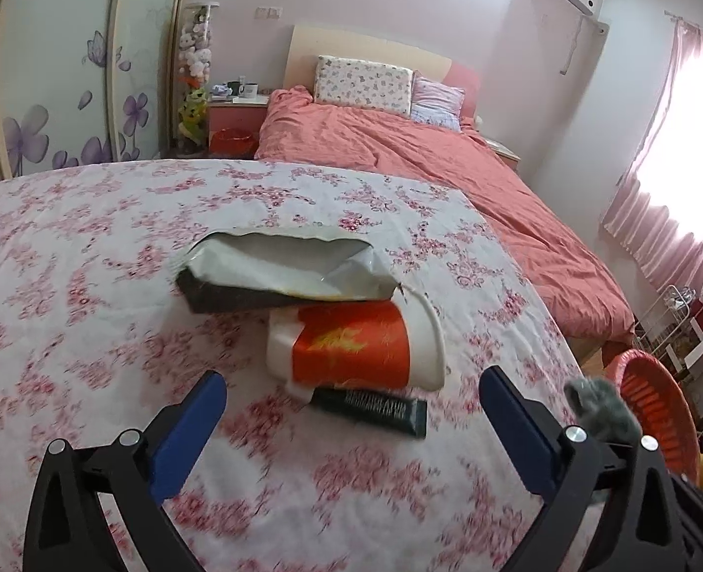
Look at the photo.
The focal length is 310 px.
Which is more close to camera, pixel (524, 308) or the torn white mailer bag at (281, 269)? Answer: the torn white mailer bag at (281, 269)
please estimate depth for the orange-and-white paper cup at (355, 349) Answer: approx. 5.3 inches
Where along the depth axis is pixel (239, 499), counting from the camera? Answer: approx. 4.4 inches
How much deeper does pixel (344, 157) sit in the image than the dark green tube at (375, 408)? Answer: approx. 36.3 inches
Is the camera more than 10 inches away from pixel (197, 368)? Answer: no
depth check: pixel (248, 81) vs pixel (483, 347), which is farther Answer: pixel (248, 81)
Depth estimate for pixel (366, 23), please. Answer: approx. 61.9 inches
